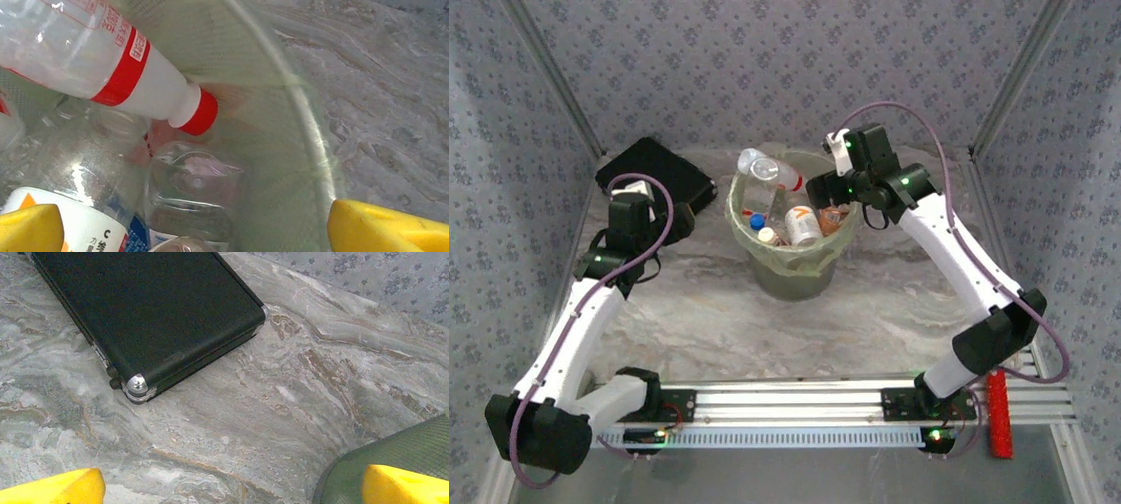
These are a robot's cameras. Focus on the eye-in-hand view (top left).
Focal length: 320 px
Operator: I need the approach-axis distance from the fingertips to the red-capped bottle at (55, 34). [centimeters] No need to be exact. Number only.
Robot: 7
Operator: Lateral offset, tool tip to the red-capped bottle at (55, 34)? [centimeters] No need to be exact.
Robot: left 6
